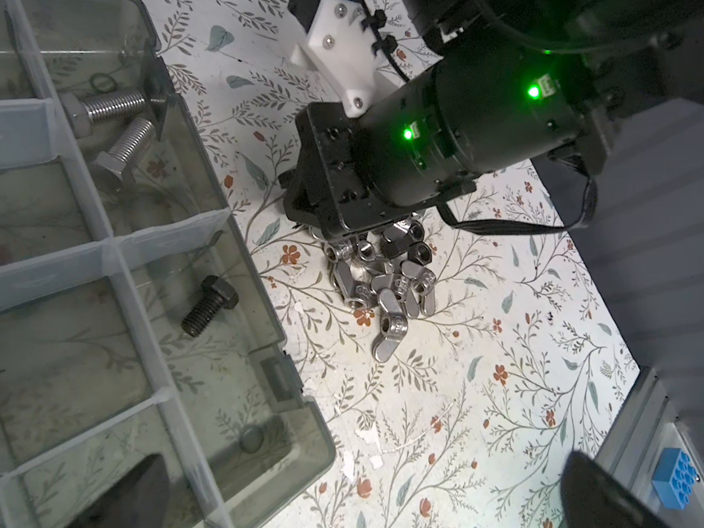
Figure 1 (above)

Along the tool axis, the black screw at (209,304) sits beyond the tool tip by 5.6 in.
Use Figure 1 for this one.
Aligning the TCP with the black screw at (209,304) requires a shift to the left.
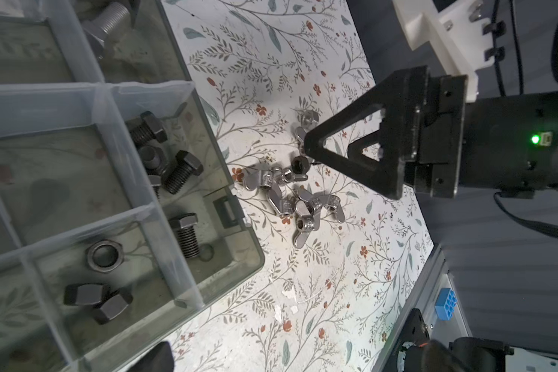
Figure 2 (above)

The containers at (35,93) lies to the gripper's left.
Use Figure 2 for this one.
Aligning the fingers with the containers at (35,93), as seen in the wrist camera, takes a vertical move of 3.1 in up.
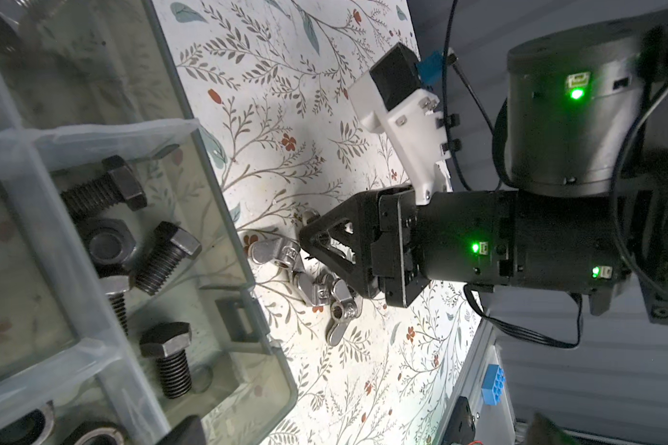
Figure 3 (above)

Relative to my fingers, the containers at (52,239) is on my left.
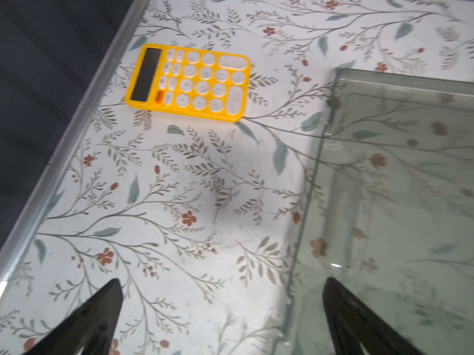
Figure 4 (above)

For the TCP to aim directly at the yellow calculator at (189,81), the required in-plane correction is 1.4 in to the left and 2.8 in up.
